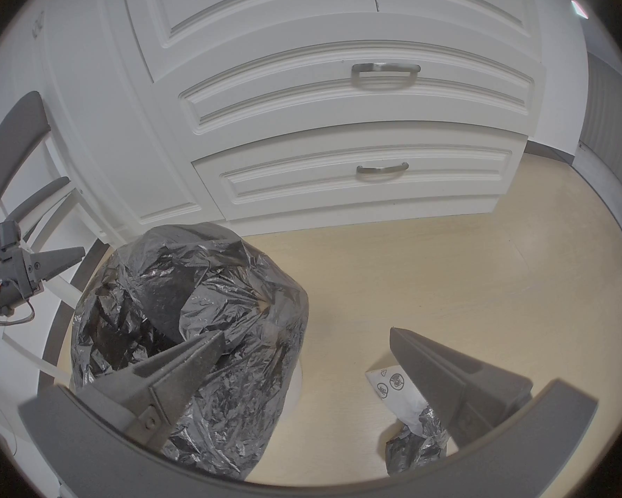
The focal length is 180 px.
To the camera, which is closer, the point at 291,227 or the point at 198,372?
the point at 198,372

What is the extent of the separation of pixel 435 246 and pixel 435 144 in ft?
0.77

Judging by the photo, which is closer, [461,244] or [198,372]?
[198,372]

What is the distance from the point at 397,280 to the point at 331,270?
148mm

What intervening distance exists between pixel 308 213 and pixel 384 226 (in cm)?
20.3

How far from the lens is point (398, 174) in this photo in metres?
0.35

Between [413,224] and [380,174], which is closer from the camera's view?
[380,174]

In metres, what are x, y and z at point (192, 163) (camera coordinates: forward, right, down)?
(0.327, -0.260, -0.186)

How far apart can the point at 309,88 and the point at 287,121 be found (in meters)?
0.07

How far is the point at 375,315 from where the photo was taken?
1.082 feet

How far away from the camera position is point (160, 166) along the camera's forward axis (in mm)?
323

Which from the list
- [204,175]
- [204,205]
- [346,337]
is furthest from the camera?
[204,205]

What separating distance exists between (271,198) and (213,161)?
155mm

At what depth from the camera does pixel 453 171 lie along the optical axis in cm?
32.7

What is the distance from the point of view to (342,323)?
13.10 inches

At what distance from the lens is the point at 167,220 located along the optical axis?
46.0 cm

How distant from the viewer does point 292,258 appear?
452mm

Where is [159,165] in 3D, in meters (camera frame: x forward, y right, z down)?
(0.321, -0.358, -0.194)

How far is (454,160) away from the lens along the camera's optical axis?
0.999ft

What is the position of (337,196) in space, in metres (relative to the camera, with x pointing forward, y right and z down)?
(0.399, 0.062, -0.118)

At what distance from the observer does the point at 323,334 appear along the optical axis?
32.7cm

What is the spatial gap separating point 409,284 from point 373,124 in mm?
318

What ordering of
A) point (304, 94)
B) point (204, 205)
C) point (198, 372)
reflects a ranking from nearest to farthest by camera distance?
point (198, 372) → point (304, 94) → point (204, 205)
